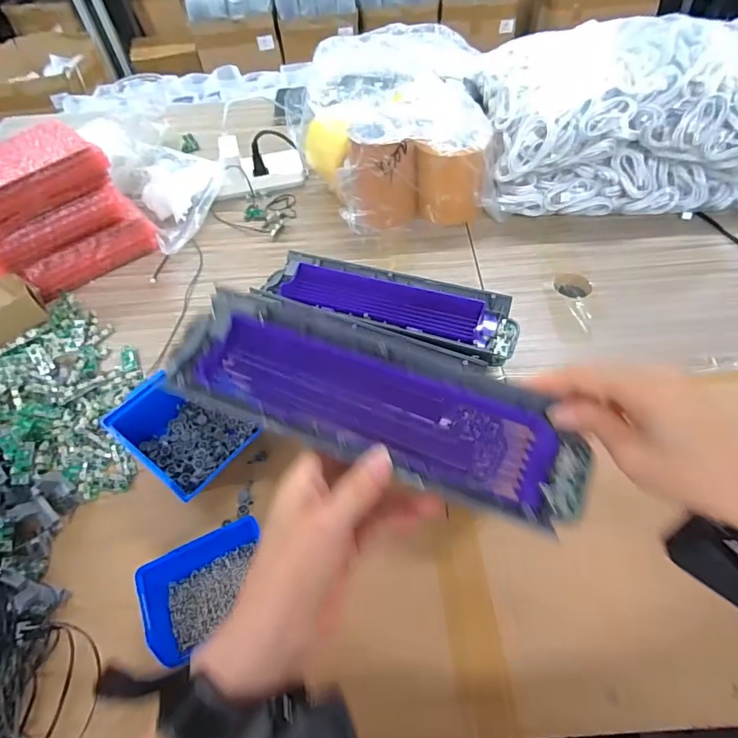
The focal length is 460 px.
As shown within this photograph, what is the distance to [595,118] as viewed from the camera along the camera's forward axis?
0.644 m

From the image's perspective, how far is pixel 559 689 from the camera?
0.355m

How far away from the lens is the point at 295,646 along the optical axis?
224mm

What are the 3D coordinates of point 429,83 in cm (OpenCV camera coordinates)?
(10.4, -48.0, 79.9)

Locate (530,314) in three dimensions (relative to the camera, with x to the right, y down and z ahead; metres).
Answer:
(0.221, -0.072, 0.622)

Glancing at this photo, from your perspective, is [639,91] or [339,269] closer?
[339,269]

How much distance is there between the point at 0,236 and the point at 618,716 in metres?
0.877

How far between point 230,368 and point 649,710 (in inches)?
16.48

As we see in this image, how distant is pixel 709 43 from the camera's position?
2.298 feet

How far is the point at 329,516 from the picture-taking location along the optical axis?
24.5 cm

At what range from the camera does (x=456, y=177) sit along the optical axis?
27.20 inches

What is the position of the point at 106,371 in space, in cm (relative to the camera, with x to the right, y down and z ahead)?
(-33.7, 0.5, 60.3)

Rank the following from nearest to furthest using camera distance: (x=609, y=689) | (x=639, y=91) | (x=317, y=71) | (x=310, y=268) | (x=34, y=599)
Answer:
(x=609, y=689) < (x=34, y=599) < (x=310, y=268) < (x=639, y=91) < (x=317, y=71)

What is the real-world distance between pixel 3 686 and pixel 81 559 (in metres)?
0.114

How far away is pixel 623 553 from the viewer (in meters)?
0.401

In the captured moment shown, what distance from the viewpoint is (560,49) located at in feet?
2.522

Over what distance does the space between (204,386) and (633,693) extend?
1.346 feet

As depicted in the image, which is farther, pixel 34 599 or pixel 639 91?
pixel 639 91

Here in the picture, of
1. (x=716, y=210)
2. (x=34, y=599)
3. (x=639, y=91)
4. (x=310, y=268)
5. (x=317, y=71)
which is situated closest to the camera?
(x=34, y=599)

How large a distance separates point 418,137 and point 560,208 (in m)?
0.248

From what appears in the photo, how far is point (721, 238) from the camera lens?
2.304ft

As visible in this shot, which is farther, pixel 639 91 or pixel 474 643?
pixel 639 91

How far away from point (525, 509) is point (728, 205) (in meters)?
0.761
